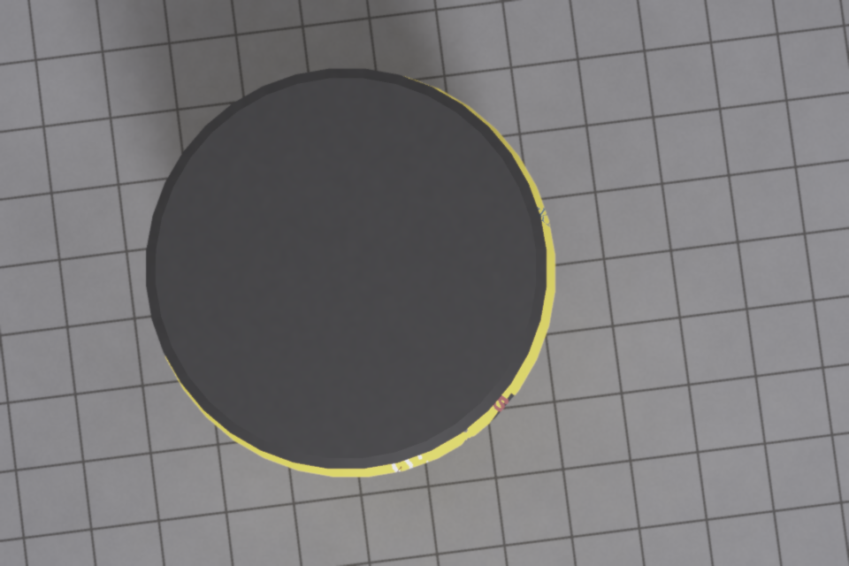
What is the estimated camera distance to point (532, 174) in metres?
0.370

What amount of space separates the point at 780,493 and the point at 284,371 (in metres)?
0.167

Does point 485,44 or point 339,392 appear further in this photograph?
point 485,44

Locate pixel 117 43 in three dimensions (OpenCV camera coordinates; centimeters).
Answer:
(-7.6, -5.9, 37.1)

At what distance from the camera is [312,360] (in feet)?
0.812

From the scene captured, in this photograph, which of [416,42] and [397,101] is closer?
[397,101]

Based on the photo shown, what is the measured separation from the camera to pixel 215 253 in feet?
0.814

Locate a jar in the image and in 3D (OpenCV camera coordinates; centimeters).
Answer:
(350, 271), at (-1.2, -0.2, 24.8)

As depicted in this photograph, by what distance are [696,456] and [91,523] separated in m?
0.150

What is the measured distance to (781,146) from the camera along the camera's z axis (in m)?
0.370

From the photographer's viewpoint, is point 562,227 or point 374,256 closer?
point 374,256

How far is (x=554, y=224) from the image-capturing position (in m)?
0.369

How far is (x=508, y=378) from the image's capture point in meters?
0.248

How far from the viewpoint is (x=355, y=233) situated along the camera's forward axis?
9.77 inches

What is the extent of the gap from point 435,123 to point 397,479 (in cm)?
14.0

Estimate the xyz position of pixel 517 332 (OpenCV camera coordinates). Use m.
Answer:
(0.015, 0.008, 0.248)

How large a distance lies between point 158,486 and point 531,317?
0.152 m

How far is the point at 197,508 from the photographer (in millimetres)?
367
